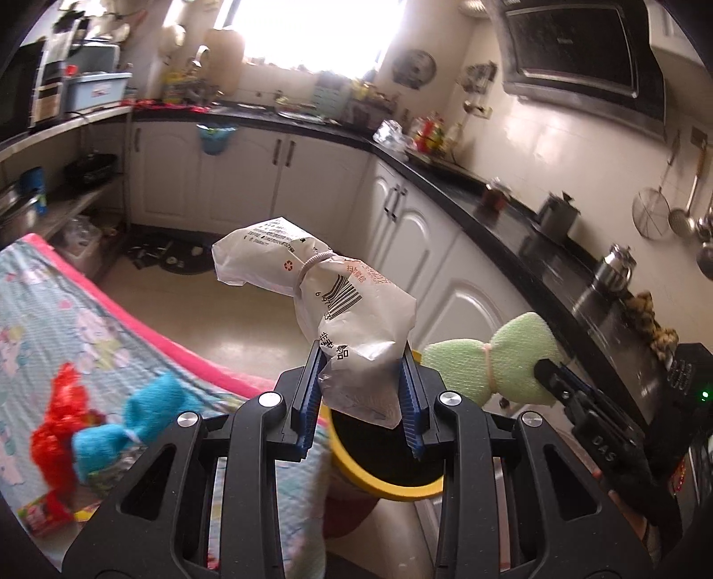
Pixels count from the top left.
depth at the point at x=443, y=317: 0.635 metres
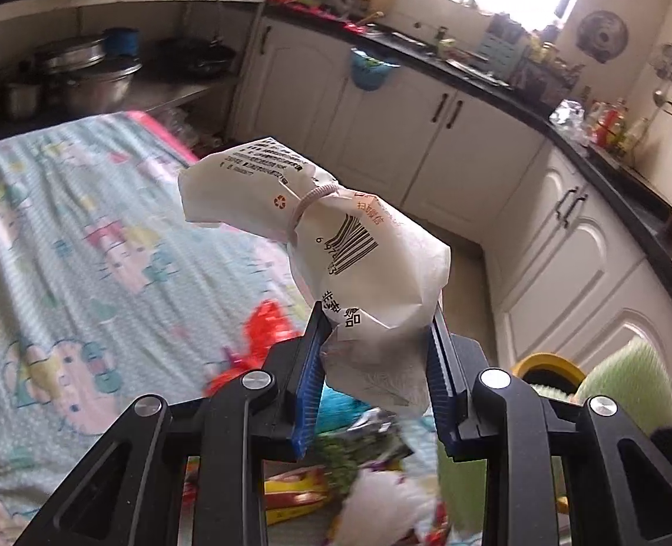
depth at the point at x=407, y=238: 0.119 metres
